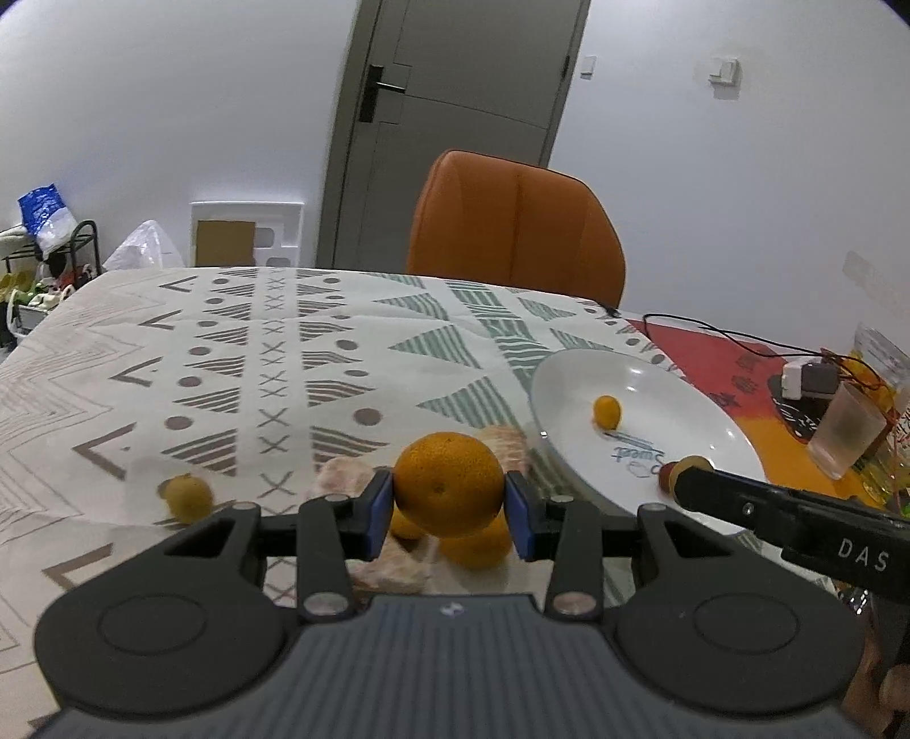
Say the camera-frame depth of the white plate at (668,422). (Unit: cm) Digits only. 34.0
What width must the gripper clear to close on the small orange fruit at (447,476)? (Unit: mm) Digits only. 35
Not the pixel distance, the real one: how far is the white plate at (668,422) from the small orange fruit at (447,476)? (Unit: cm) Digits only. 28.7
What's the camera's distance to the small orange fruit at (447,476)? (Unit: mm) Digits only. 129
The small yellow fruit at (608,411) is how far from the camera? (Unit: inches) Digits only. 12.5
